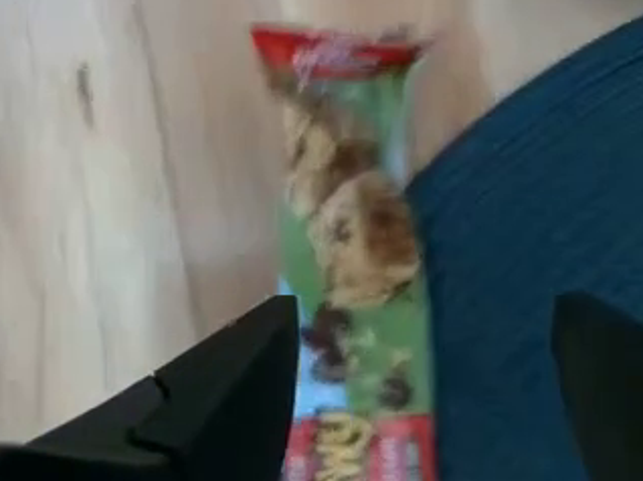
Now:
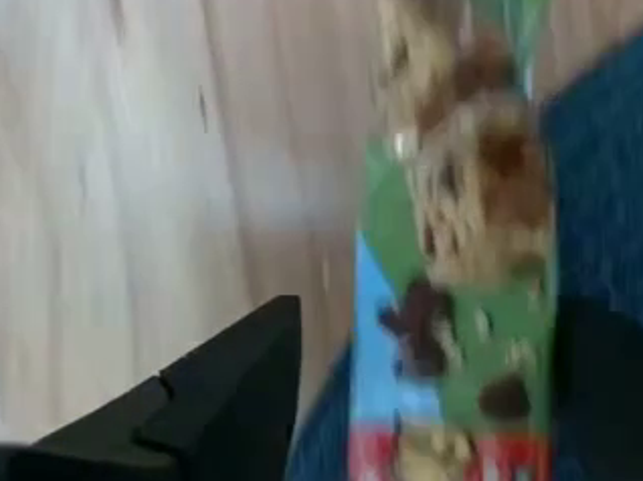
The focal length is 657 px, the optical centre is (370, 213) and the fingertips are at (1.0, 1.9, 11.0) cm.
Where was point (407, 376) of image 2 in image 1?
[322, 379]
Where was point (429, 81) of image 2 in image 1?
[321, 164]
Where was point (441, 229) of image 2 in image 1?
[338, 267]
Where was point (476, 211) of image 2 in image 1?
[361, 252]
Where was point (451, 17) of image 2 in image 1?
[333, 118]
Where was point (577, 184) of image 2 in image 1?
[437, 237]
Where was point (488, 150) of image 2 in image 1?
[367, 209]
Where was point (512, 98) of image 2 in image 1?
[379, 173]
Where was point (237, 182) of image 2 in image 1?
[184, 244]
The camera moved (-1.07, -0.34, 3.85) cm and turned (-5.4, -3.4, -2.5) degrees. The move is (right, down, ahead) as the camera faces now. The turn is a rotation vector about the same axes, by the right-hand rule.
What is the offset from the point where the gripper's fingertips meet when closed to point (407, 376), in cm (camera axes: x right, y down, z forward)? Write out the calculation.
In image 1: (322, 379)
Lens distortion: small
With the camera's turn undone = (322, 379) rotated by (5.4, 3.4, 2.5) degrees = (356, 313)
Shift in y = 313 - 376 = -63 px
Pixels from centre = 313 - 213 = 100 px
Depth = (focal length * move down - pixels from centre * move ahead) / shift = (657 * (-0.34) - 100 * 3.85) / (-63) = (-223.38 - 385) / (-63) = -608.38 / (-63) = 9.7 cm
Right of the camera = (x - centre x) * depth / focal length = (407 - 370) * 9.7 / 657 = 0.5 cm
Down from the camera = (y - centre y) * depth / focal length = (376 - 213) * 9.7 / 657 = 2.4 cm
From the fingertips = (right, down, depth) - fingertips = (0.5, 2.4, 9.7) - (1.0, 1.9, 11.0) = (-0.5, 0.5, -1.3) cm
Would closing now pinch that exact spot? yes
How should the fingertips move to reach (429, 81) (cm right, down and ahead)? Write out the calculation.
In image 1: (321, 164)
Lens distortion: small
With the camera's turn undone = (321, 164) rotated by (5.4, 3.4, 2.5) degrees = (363, 100)
Shift in x = 363 - 429 = -66 px
Pixels from centre = 363 - 370 = -7 px
Depth = (focal length * move right - pixels from centre * move ahead) / shift = (657 * (-1.07) - (-7) * 3.85) / (-66) = (-702.99 - (-26.95)) / (-66) = -676.04 / (-66) = 10.2 cm
Right of the camera = (x - centre x) * depth / focal length = (429 - 370) * 10.2 / 657 = 0.9 cm
Down from the camera = (y - centre y) * depth / focal length = (81 - 213) * 10.2 / 657 = -2.0 cm
From the fingertips = (right, down, depth) - fingertips = (0.9, -2.0, 10.2) - (1.0, 1.9, 11.0) = (-0.1, -3.9, -0.8) cm
Would closing now pinch that exact spot? no
